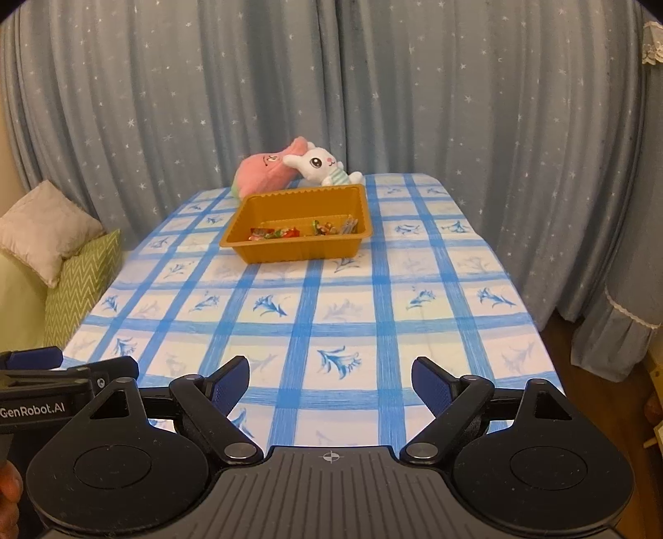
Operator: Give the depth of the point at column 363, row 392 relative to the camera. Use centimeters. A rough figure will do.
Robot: 34 centimeters.
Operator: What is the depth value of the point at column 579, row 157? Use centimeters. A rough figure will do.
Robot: 78 centimeters.
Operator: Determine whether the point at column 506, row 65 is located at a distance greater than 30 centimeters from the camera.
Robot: Yep.
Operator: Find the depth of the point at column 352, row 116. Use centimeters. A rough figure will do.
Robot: 85 centimeters.
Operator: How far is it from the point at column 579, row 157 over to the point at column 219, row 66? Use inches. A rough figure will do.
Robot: 50 inches.
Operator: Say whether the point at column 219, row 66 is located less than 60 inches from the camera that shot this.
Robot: Yep.
